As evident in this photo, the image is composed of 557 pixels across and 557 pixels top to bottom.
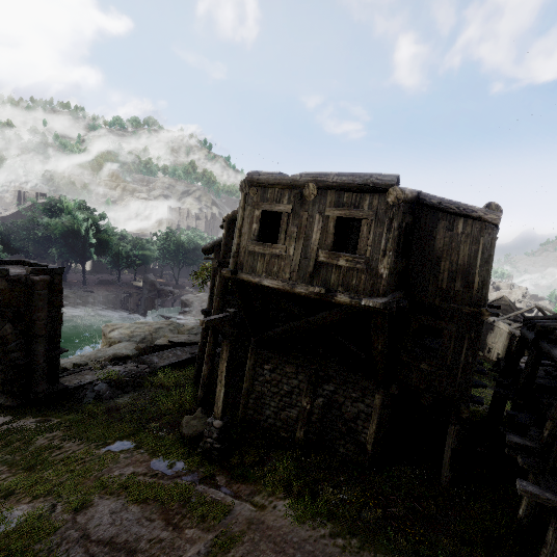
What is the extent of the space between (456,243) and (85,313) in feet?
149

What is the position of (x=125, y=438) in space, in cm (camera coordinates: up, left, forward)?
(-535, 510, 1113)

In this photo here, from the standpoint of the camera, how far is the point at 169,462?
31.8ft

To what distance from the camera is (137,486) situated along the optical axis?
28.4ft

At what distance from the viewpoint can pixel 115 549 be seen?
6734 millimetres

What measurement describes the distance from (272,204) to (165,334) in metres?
22.1

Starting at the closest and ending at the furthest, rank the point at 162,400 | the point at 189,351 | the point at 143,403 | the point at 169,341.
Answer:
the point at 162,400 → the point at 143,403 → the point at 189,351 → the point at 169,341

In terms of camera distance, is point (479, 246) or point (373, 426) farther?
point (373, 426)

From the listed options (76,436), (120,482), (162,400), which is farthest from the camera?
(162,400)

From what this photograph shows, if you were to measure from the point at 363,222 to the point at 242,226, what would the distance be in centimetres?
372

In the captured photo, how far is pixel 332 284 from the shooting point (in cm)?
877

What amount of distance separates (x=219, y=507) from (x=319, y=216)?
25.6ft

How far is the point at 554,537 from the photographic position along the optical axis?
5.55 meters

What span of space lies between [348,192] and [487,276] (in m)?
4.55

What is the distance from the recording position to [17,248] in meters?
50.8

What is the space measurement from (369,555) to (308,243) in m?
7.51

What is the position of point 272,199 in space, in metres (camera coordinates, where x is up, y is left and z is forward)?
(2.28, 0.14, 9.78)

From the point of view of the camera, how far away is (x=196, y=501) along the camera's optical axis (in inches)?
321

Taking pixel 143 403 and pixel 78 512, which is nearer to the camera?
pixel 78 512

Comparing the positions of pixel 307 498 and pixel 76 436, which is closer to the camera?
pixel 307 498

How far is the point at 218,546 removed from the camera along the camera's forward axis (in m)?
6.87

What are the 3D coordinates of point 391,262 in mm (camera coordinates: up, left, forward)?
(393, -2783, 8056)

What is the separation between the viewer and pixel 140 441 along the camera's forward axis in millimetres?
10895
